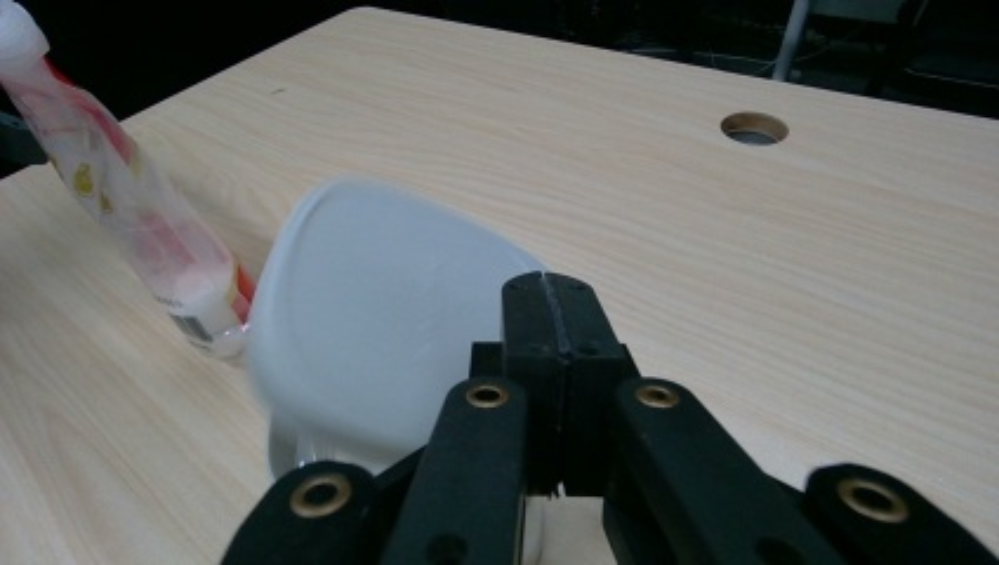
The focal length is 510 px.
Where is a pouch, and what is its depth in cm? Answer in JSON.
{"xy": [116, 201], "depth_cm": 22.0}
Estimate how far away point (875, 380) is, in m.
0.247
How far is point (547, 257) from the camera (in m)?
0.326
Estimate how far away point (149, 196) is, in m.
0.226
